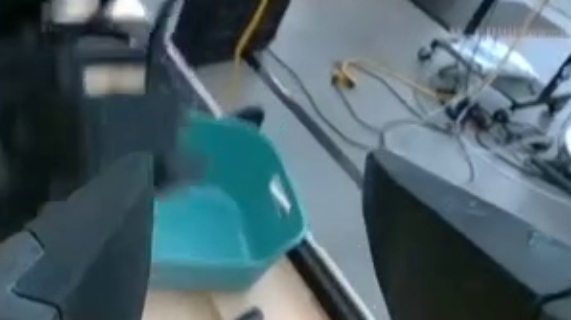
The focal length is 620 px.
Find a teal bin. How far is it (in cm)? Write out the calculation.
Pixel: (230, 221)
Opposite edges: (225, 290), (235, 119)
Apparent size = √((235 - 225)² + (290 - 119)²) = 171 px
Physical size ≈ 15.5 cm
Depth = focal length × physical size / apparent size = 620 × 15.5 / 171 = 56.2 cm
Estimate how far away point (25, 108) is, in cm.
23.5
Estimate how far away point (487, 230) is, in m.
0.073
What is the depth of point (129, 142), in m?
0.235
